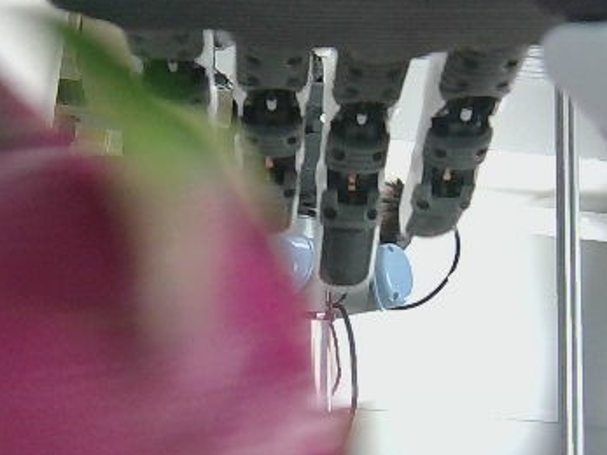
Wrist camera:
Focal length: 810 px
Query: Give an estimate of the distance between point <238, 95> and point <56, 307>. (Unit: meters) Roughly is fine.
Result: About 0.09 m
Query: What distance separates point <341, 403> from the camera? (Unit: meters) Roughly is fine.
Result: About 0.13 m
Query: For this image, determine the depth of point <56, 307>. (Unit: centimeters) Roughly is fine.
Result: About 12 cm
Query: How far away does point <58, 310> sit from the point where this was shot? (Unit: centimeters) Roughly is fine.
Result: About 12 cm
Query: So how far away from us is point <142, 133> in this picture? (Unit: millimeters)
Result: About 126 mm
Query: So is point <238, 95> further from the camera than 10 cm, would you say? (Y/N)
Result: Y
